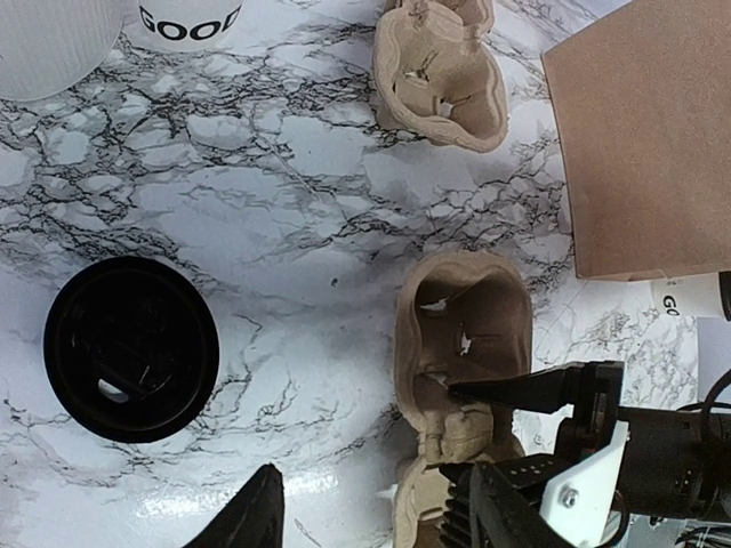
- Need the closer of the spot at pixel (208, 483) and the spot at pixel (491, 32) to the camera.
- It looks like the spot at pixel (208, 483) is nearer.
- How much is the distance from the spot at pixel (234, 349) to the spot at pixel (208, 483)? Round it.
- Roughly 8 centimeters.
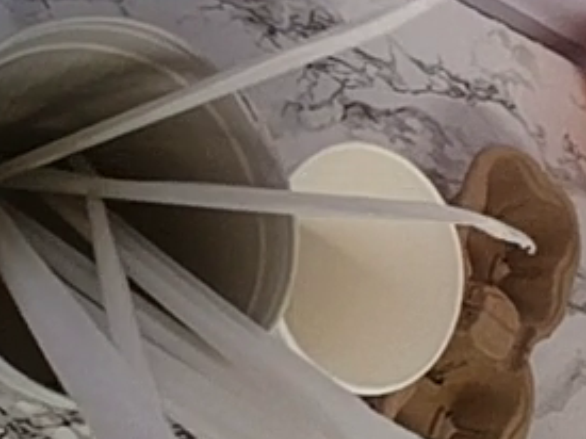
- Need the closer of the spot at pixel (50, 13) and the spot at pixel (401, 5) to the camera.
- It looks like the spot at pixel (50, 13) is nearer.
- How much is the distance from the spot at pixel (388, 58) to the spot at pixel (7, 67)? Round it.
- Roughly 31 centimeters.
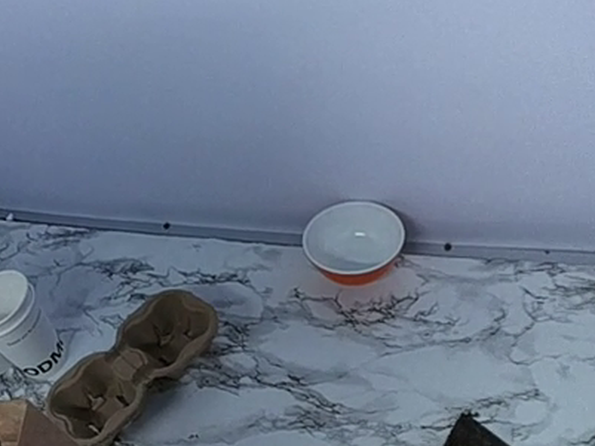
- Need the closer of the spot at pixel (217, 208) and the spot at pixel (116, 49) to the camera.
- It looks like the spot at pixel (116, 49) is nearer.
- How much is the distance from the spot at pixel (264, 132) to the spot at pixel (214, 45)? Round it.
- Roughly 12 centimeters.
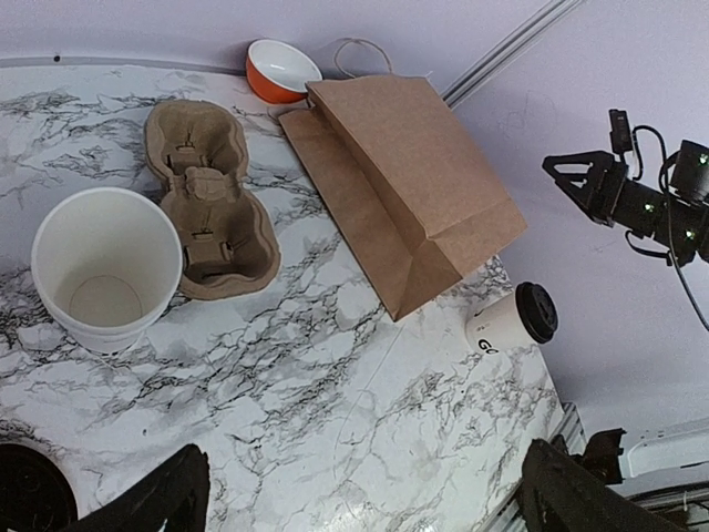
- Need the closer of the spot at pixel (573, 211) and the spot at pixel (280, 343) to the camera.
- It looks like the spot at pixel (280, 343) is nearer.
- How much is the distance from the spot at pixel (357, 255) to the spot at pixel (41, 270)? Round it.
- Roughly 35 centimeters.
